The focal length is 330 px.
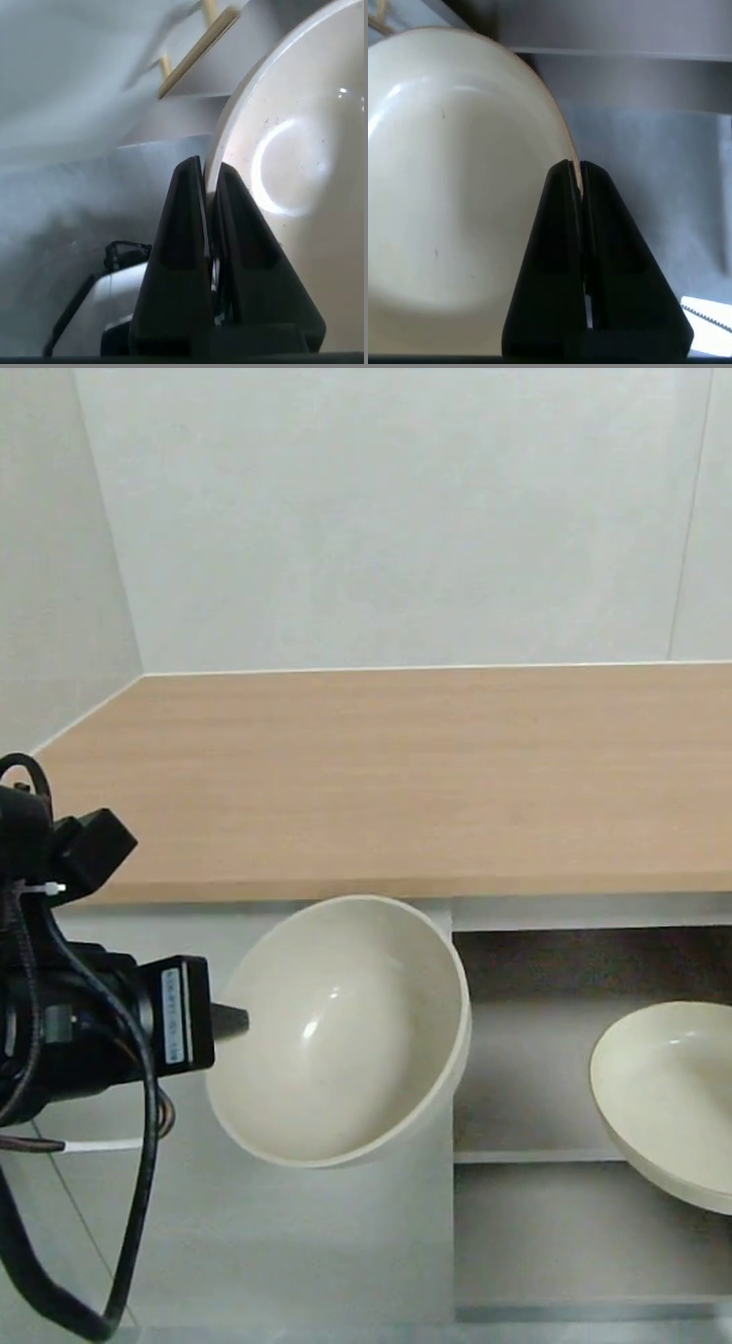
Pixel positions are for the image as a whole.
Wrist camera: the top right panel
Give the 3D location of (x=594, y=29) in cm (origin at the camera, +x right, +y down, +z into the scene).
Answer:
(6.3, -21.6, 46.6)

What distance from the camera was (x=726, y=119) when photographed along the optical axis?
73.3 centimetres

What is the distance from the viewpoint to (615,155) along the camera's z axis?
2.726 feet

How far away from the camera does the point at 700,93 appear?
669 millimetres

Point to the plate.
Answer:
(422, 192)

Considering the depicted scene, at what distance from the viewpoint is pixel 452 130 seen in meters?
0.17

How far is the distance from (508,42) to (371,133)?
0.37 m

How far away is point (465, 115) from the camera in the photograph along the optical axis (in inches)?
6.68

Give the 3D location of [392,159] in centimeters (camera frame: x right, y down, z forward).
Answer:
(-8.6, -1.2, 18.0)

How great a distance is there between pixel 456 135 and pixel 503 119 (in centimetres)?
2.7

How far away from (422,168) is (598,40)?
0.37 metres

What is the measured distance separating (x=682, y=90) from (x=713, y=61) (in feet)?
0.26

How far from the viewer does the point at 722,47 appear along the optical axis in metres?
0.41

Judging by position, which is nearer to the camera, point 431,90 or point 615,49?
point 431,90

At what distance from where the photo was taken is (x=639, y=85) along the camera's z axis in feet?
2.31

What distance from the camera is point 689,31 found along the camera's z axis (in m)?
0.43

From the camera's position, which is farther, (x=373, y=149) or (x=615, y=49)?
(x=615, y=49)

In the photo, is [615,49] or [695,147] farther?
[695,147]
